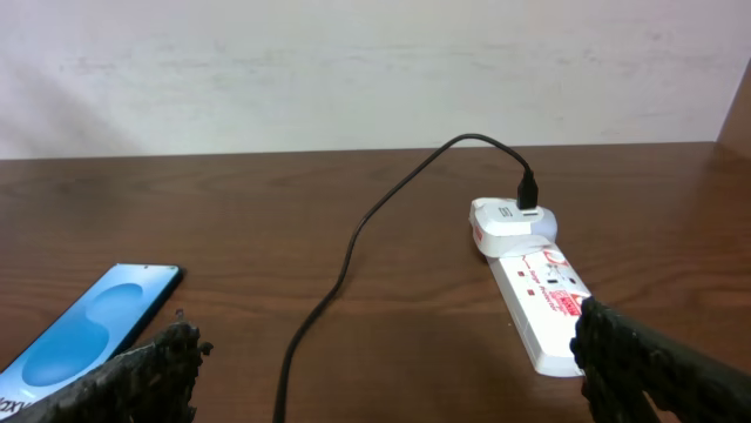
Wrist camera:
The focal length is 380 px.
Is the separation between the black plug at (528, 186) and the tool tip below 17cm? (Y/N)
=> N
What's the range from the camera to the phone at (97, 328)?
=> Its depth is about 30.1cm.
The phone at (97, 328), left of the hand or right of it?
=> Left!
